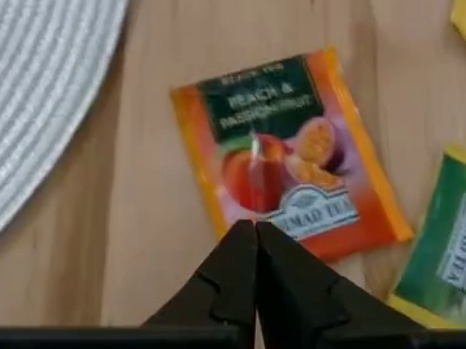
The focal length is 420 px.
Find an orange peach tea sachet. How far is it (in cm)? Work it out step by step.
Position in the image: (290, 173)
Opposite edges: (203, 194), (368, 137)
Span in pixels = √((368 − 203)² + (194 − 137)²) = 175 px
Physical span ≈ 6.4 cm
Distance = focal length × physical span ÷ span in pixels = 420 × 6.4 ÷ 175 = 15.4 cm
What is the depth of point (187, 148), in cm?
15.0
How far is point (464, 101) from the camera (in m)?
0.164
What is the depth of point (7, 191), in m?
0.141
